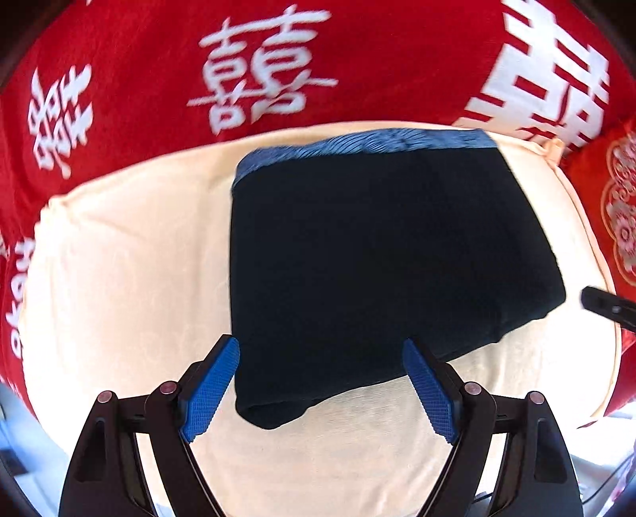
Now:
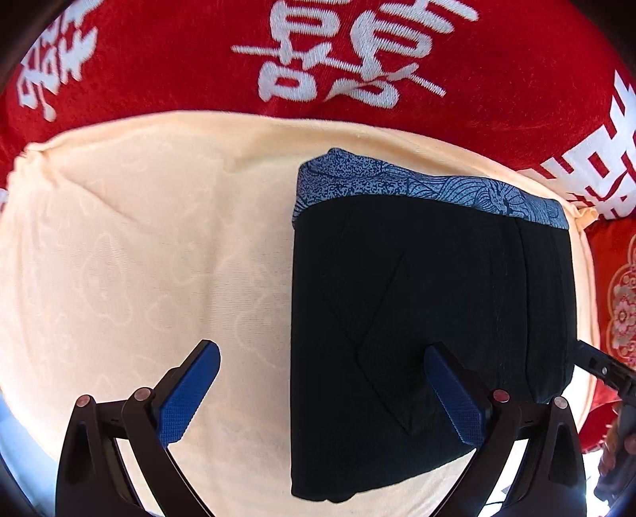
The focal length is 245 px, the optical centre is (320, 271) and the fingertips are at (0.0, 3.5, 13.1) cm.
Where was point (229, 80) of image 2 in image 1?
[191, 126]
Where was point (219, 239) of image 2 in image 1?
[203, 237]
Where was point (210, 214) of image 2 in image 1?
[195, 222]
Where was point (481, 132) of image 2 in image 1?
[386, 100]
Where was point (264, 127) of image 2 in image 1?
[220, 151]
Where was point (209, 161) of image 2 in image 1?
[189, 186]
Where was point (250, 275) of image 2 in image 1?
[224, 256]
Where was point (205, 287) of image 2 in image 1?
[195, 272]
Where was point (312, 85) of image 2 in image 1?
[240, 113]
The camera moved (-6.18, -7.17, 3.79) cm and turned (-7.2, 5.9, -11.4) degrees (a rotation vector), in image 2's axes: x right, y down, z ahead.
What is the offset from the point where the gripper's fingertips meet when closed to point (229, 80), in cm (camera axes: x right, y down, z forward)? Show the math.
Same point in image 1: (191, 126)
Lens distortion: too large to triangulate
Estimated depth: about 15.6 cm
Right of the camera: about -8.0 cm
Down from the camera: about -16.9 cm
Offset = (right, down, depth) - fingertips = (-8.0, -16.9, 15.6) - (0.0, 3.5, 13.1) = (-8.0, -20.4, 2.5) cm
Between the fingers? no
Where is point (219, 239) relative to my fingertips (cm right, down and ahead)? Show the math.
Same point in image 1: (203, 237)
Lens distortion: too large to triangulate
Estimated depth: about 19.5 cm
Right of the camera: about -8.6 cm
Down from the camera: about -2.8 cm
Offset = (right, down, depth) - fingertips = (-8.6, -2.8, 19.5) - (0.0, 3.5, 13.1) = (-8.6, -6.3, 6.4) cm
Between the fingers? no
